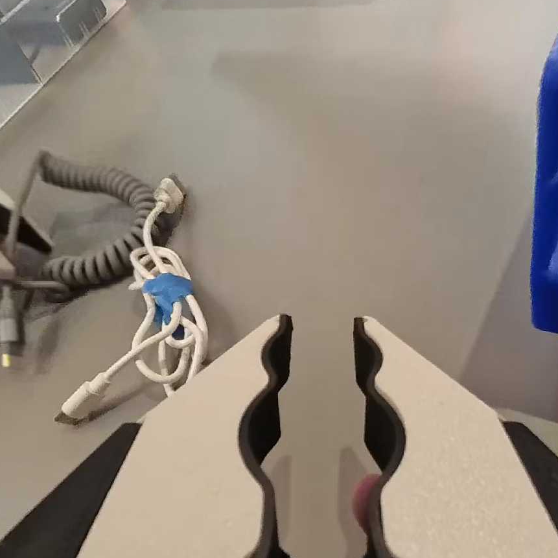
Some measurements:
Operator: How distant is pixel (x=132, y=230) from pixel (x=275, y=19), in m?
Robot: Roughly 0.239 meters in a straight line.
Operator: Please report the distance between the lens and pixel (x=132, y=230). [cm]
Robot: Somewhere near 29.8 centimeters.
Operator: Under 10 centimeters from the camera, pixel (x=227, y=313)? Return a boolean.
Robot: false
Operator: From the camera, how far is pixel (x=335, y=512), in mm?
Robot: 167 millimeters, roughly.
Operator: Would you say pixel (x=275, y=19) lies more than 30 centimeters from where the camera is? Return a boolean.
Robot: true
